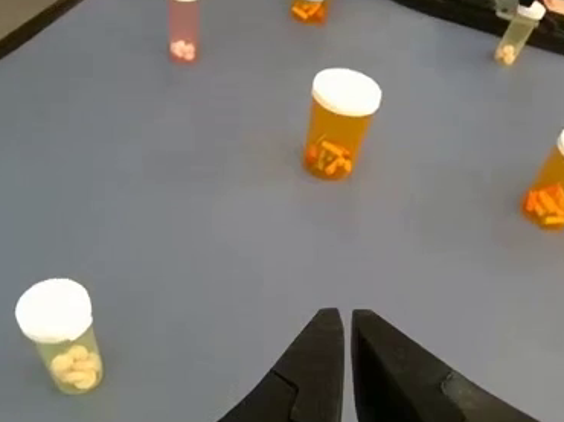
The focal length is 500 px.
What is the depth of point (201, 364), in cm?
25.1
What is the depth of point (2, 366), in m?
0.231
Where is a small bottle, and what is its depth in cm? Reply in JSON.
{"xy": [182, 38], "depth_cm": 40.8}
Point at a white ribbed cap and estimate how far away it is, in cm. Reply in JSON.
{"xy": [348, 93], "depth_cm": 32.0}
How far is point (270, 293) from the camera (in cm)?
28.6
